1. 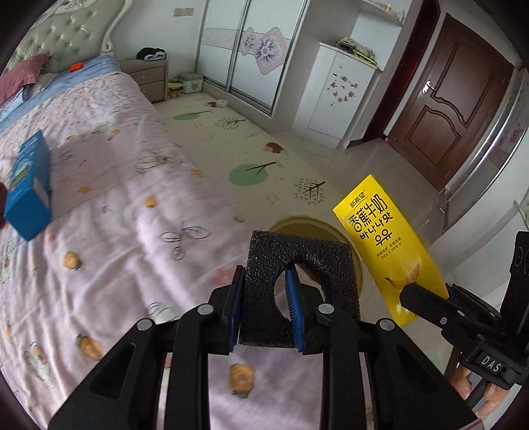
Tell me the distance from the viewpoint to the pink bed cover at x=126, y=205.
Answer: approximately 15.1 cm
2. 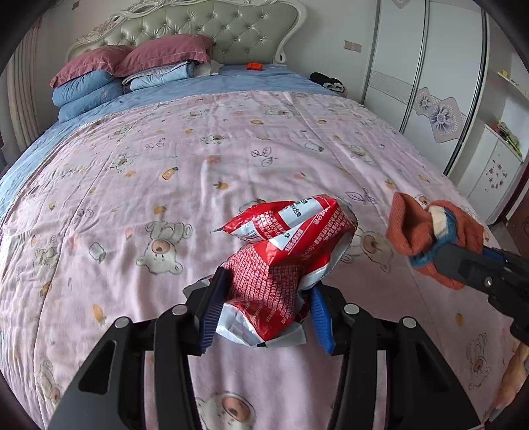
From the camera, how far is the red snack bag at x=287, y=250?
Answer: approximately 8.3 cm
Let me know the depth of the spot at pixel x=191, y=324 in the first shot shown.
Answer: approximately 6.8 cm
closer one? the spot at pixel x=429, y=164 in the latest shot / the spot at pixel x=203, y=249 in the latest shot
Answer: the spot at pixel x=203, y=249 in the latest shot
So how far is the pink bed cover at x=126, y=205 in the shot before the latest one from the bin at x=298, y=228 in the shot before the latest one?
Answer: approximately 45.1 cm
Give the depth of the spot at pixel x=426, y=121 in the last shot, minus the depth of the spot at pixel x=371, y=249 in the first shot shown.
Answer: 87.8 cm
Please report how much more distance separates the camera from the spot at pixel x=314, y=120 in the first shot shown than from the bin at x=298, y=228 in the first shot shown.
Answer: approximately 72.6 cm
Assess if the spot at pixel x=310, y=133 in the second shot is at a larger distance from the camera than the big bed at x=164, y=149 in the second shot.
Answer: yes
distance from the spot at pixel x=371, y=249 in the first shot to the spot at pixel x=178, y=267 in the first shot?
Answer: approximately 13.7 cm
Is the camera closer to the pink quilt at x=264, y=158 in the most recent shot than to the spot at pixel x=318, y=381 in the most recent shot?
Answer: no
